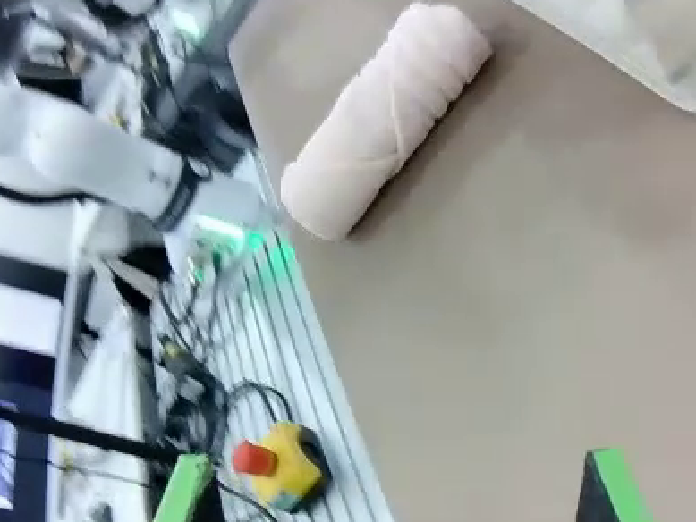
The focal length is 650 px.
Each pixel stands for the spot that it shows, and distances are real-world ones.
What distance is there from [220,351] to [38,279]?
55.2cm

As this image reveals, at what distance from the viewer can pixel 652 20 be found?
289 millimetres

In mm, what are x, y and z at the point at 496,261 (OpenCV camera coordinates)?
(100, 0, 433)

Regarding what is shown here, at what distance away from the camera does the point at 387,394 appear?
0.470 meters

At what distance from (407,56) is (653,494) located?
0.363 metres

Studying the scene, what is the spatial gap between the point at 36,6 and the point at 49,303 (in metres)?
0.612

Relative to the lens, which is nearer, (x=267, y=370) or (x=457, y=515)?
(x=457, y=515)

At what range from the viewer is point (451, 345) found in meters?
0.436

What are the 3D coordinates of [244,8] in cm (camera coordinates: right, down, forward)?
(-32.9, -77.9, 188.9)

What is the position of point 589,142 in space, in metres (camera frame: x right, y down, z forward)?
(0.158, -0.080, 0.404)

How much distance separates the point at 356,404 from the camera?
0.490 meters

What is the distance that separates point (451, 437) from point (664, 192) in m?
0.204

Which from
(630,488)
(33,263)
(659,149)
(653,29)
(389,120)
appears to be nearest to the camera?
(630,488)

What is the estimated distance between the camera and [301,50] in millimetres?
833

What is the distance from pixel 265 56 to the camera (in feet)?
3.051

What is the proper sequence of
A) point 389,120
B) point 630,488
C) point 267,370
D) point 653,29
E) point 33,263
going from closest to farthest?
1. point 630,488
2. point 653,29
3. point 389,120
4. point 267,370
5. point 33,263

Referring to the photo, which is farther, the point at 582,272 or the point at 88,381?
the point at 88,381

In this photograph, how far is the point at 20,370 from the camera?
1.145 m

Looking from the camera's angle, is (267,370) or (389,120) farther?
(267,370)

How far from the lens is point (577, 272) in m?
0.377

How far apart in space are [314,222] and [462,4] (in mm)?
256

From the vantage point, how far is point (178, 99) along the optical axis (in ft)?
6.651

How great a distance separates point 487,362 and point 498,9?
32.0cm
